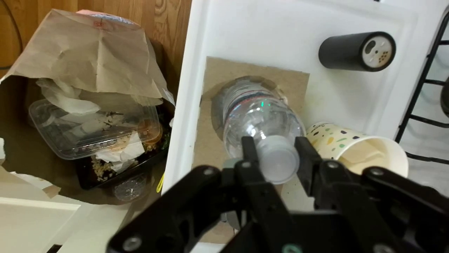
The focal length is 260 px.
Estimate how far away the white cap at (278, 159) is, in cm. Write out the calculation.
Actual span ≈ 2.9 cm
Endpoints: (267, 137), (288, 180)
Apparent span = √((288 - 267)² + (180 - 137)²) = 48 px
Distance = focal length · actual span / apparent span = 260 · 2.9 / 48 = 15.7 cm
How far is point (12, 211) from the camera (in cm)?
78.6
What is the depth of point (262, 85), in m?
0.27
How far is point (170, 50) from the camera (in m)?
1.25
